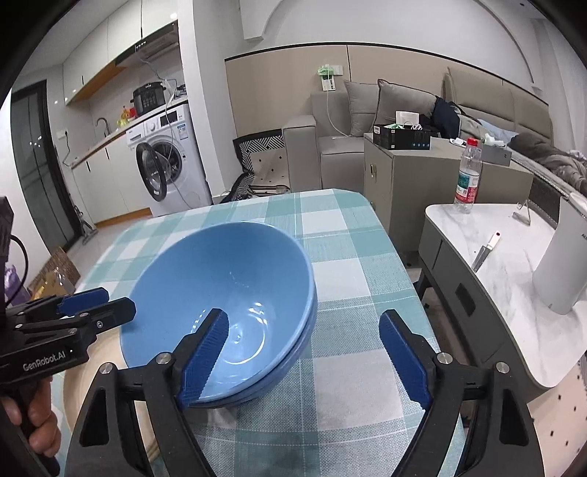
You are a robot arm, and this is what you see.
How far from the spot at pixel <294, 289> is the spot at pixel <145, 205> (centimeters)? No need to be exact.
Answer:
217 centimeters
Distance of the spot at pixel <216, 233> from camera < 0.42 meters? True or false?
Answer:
true
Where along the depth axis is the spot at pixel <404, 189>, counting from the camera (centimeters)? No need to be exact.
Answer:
65 centimeters
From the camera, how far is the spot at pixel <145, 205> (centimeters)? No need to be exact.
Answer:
170 centimeters
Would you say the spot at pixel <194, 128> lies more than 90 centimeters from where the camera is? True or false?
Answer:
true
